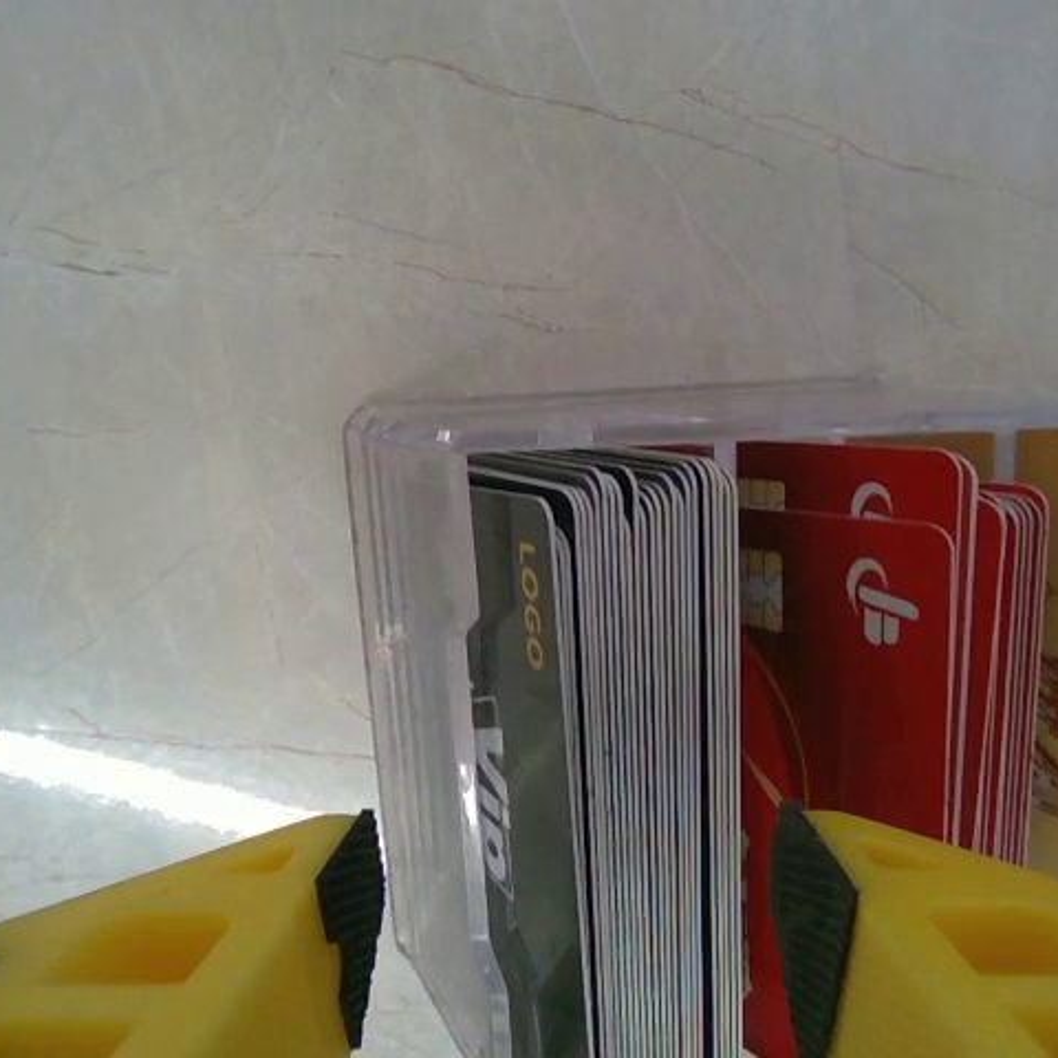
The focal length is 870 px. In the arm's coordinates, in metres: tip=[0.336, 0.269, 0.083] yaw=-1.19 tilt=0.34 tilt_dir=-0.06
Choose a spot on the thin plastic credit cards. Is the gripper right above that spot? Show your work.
Thin plastic credit cards: at (618, 726)
Going straight down, the gripper lands at: (564, 818)
Offset right in the picture ≈ 0.007 m
Offset up in the picture ≈ 0.010 m
Picture right, in the arm's axes = (cos(yaw), sin(yaw)) = (cos(-1.19), sin(-1.19)) = (0.372, -0.928)
Picture up, in the arm's axes = (-sin(yaw), cos(yaw)) = (0.928, 0.372)
Move = offset right × picture right + offset up × picture up = 0.007 × (0.372, -0.928) + 0.010 × (0.928, 0.372) = (0.012, -0.003) m
Target = tip + move = (0.336, 0.269) + (0.012, -0.003) = (0.348, 0.266) m
Distance to move = √(0.012² + (-0.003)²) = 0.012 m
Lined up (within 0.02 m)? 0.012 < 0.02, so yes
